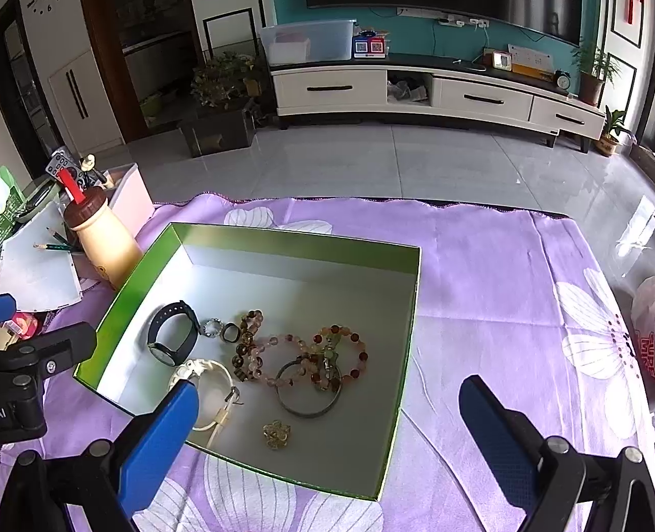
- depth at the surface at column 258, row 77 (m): 1.558
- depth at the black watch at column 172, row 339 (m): 0.308
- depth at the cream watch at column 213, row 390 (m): 0.266
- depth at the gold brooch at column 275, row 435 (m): 0.225
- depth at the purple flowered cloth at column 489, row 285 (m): 0.325
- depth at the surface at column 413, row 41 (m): 1.471
